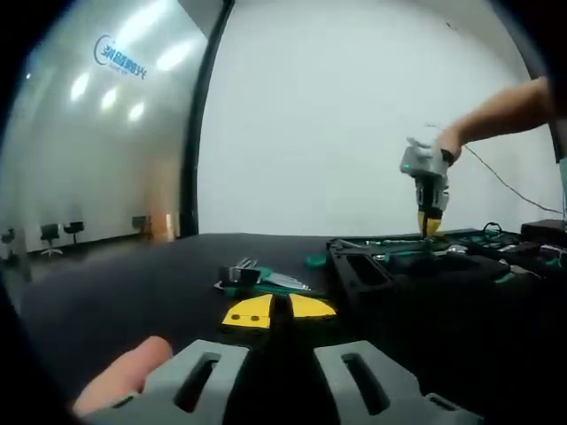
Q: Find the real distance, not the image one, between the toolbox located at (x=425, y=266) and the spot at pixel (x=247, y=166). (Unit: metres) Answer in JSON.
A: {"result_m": 0.611}
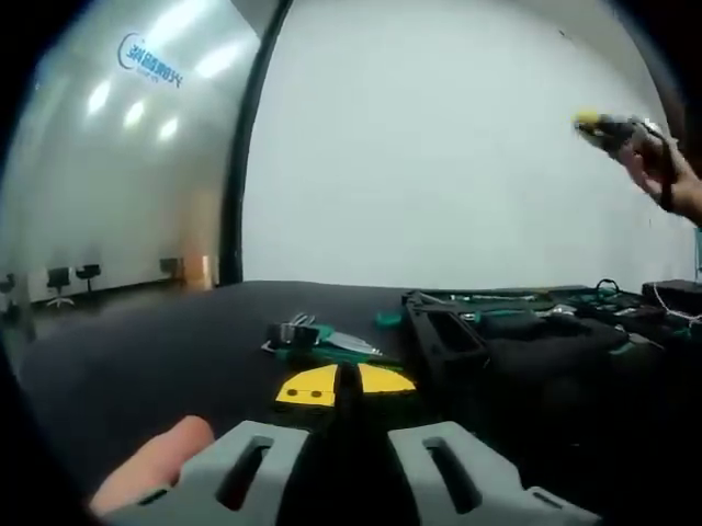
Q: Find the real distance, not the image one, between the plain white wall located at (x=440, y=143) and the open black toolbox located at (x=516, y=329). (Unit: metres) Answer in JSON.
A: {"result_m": 0.584}
